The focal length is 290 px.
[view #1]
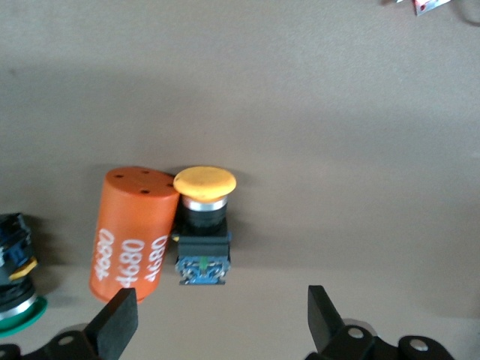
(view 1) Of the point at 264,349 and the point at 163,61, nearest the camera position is the point at 163,61.
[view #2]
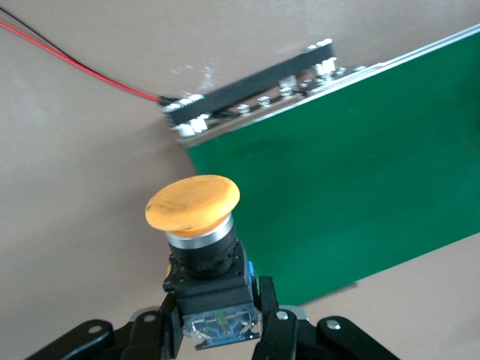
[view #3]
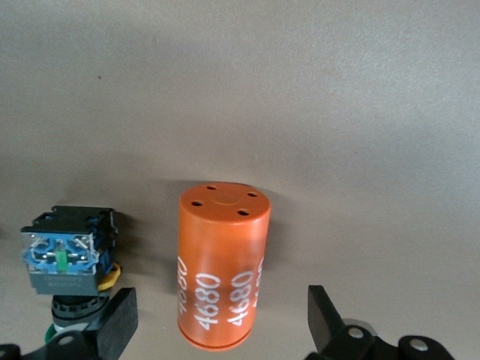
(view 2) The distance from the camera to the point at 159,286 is 0.293 m.
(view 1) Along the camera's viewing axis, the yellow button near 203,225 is 0.187 m out.
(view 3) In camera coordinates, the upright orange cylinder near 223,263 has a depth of 0.133 m.
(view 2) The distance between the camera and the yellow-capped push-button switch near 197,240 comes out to 0.111 m.
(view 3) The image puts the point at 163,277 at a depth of 0.186 m.
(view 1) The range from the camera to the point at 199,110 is 0.187 m.
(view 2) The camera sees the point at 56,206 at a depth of 0.252 m.
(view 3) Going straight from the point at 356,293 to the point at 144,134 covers 0.172 m.
